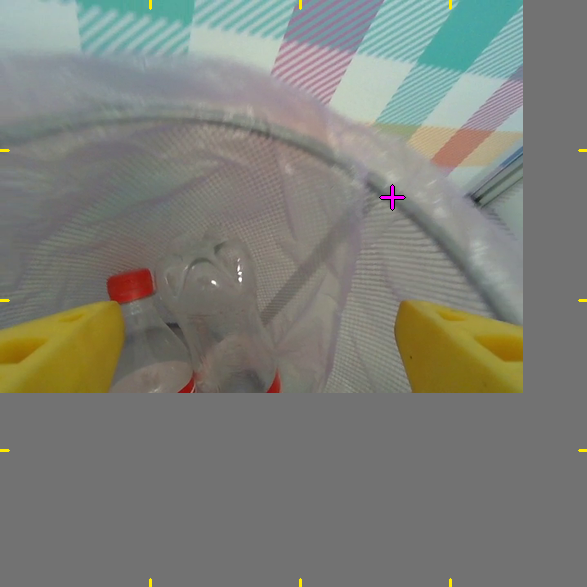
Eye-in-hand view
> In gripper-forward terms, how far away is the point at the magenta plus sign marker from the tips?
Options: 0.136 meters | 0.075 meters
0.075 meters
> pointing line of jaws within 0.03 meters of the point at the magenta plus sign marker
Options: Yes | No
No
